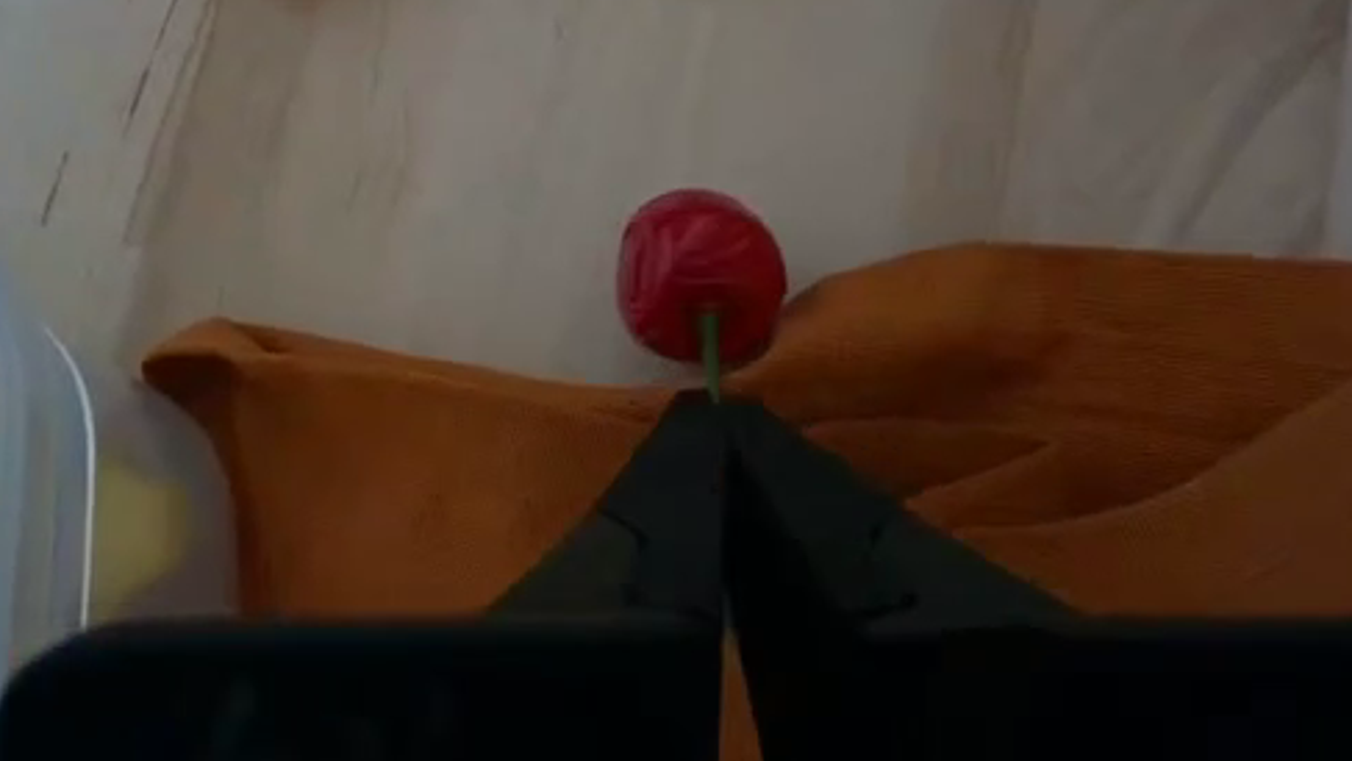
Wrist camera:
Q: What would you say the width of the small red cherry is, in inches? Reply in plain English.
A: Looks like 1.0 inches.
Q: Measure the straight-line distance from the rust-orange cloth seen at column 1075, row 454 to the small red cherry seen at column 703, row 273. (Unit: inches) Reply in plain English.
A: Around 2.2 inches.
